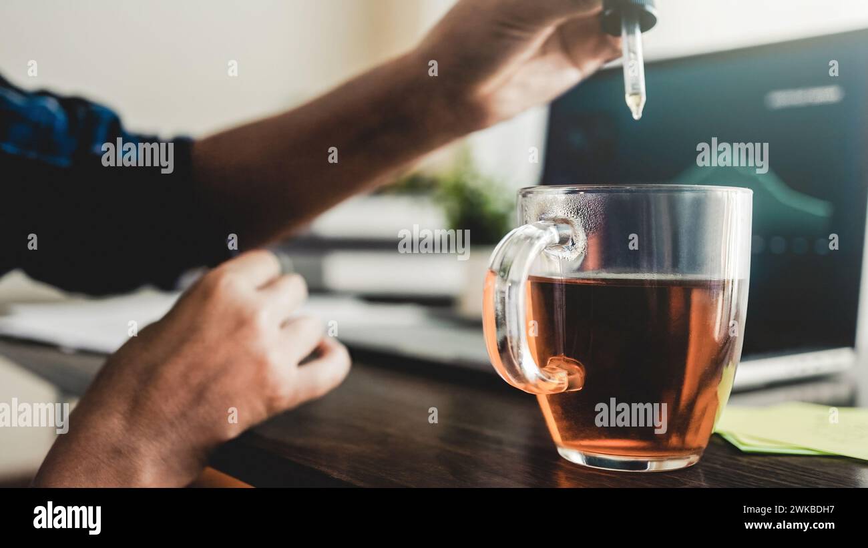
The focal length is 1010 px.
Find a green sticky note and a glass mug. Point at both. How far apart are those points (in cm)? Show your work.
Green sticky note: pixel (764, 445), depth ≈ 43.9 cm
Glass mug: pixel (623, 315), depth ≈ 40.9 cm
Difference in the image plane ≈ 8.9 cm
Depth difference = 43.9 - 40.9 = 3.0 cm
Total distance = √(difference in the image plane² + depth difference²) = √(8.9² + 3.0²) = 9.4 cm
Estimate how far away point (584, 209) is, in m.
0.410
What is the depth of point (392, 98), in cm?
59.2
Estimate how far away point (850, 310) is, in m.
0.607
